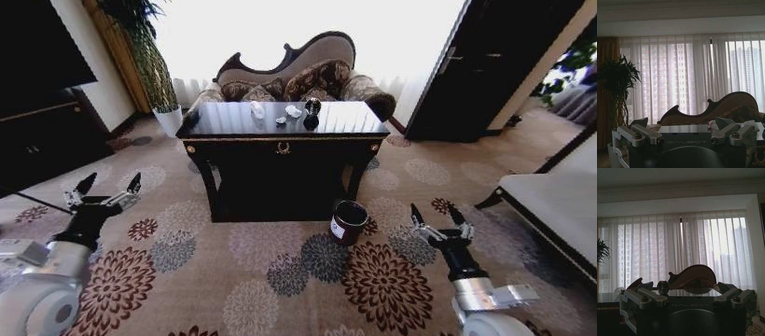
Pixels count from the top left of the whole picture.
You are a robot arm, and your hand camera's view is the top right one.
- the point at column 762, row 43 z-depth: 3.22 m.
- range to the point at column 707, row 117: 2.41 m.
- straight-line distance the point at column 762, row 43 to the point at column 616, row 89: 3.11 m.
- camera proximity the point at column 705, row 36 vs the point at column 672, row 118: The point at column 672, row 118.
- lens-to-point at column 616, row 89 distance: 2.25 m.
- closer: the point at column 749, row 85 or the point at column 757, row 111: The point at column 757, row 111.
